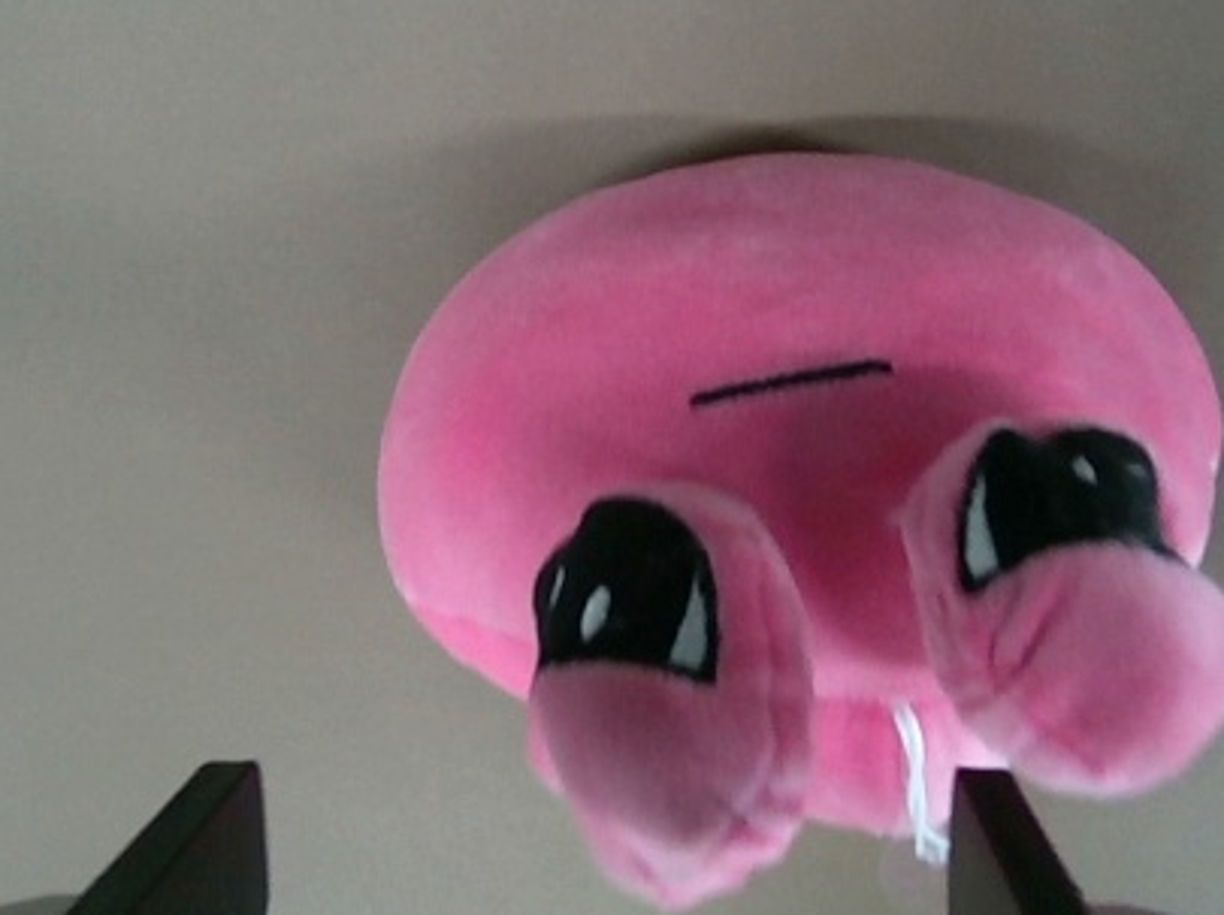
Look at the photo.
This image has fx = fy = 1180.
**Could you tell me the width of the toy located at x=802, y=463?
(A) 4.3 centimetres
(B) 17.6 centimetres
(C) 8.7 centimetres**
B

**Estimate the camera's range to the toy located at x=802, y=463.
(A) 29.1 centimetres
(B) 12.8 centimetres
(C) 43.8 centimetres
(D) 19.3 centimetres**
D

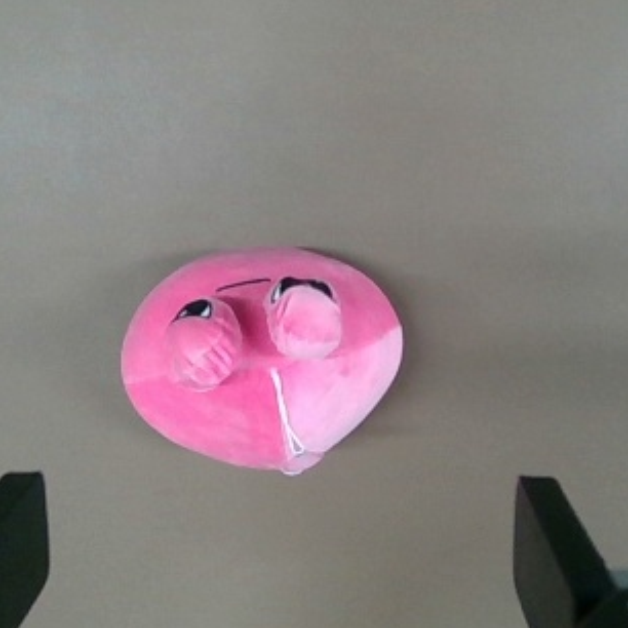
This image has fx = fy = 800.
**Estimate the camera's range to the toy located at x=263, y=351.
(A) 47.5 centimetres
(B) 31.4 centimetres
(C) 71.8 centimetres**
A

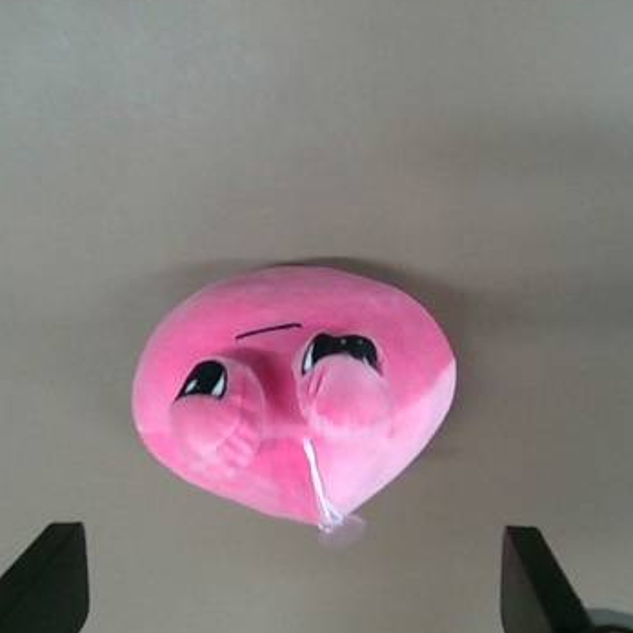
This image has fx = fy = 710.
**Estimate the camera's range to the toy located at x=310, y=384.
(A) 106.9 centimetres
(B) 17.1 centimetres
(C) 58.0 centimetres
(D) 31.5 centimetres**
D

